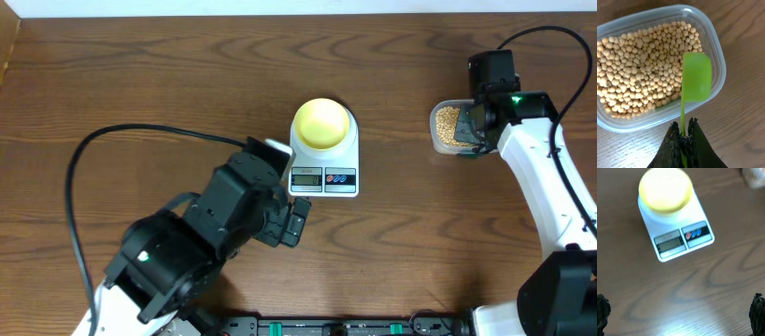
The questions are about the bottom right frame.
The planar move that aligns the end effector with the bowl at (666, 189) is 37 mm left and 47 mm up.
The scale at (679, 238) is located 290 mm from the end effector's fingertips.
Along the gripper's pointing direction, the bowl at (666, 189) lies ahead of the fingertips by 331 mm.
